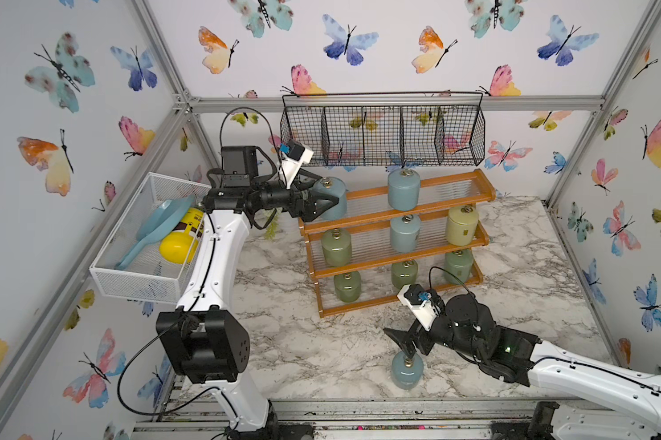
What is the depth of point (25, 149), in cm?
56.2
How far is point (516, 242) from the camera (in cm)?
112.9
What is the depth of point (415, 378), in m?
0.800
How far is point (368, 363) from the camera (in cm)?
87.1
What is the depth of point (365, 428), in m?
0.781
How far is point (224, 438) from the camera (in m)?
0.754
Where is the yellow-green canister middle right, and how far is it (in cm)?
(461, 225), 87.1 cm
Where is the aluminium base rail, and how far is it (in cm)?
(411, 433), 78.0 cm
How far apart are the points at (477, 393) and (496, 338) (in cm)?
29.9
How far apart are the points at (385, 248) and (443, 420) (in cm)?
44.3
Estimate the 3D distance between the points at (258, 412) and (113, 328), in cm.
37.8
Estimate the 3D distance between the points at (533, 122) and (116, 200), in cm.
110.4
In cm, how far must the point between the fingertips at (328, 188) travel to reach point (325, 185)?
1.1
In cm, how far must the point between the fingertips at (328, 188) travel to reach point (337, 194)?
2.6
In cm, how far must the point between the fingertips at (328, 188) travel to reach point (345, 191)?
3.8
